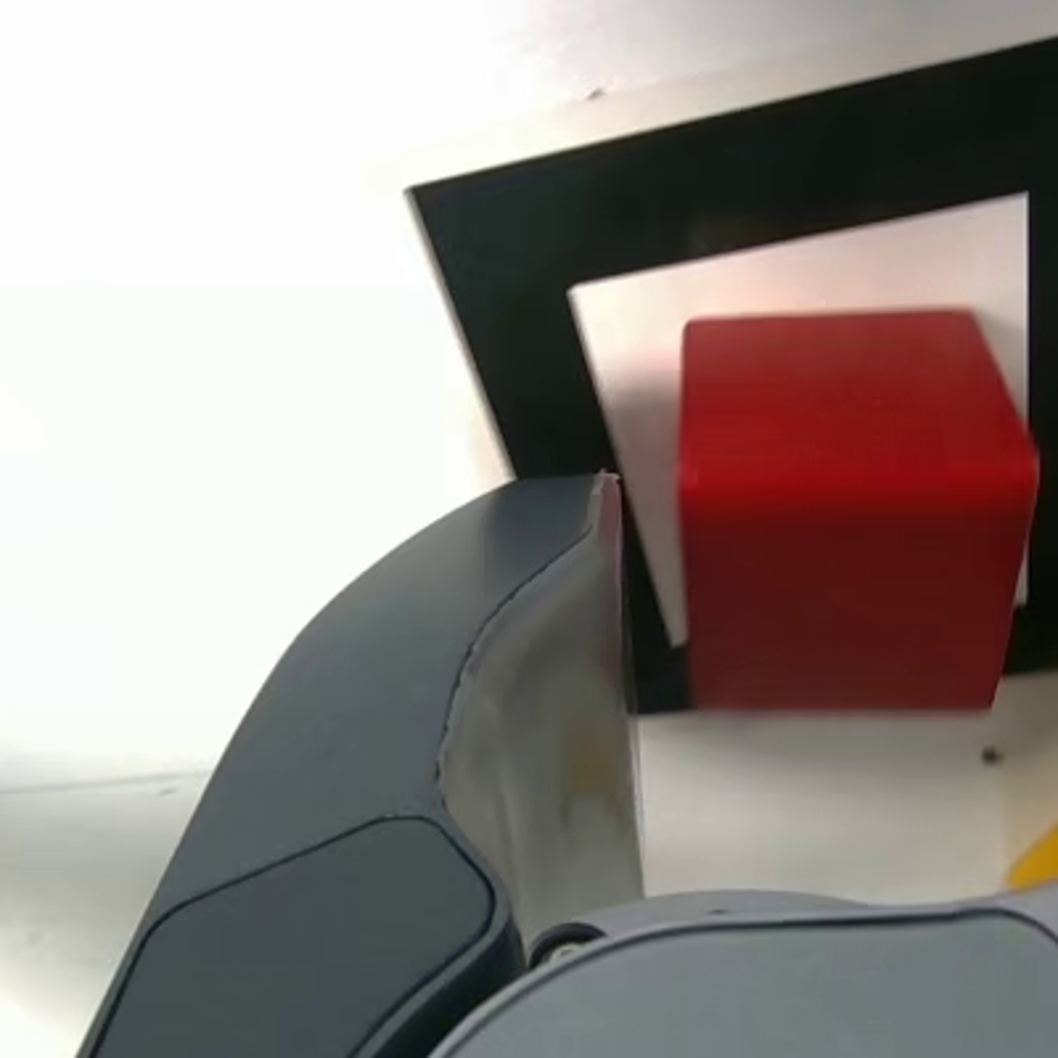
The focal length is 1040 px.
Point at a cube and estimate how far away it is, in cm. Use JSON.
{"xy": [855, 509], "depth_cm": 11.7}
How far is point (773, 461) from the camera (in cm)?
11.9
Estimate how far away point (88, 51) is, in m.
0.131
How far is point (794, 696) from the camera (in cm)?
13.6
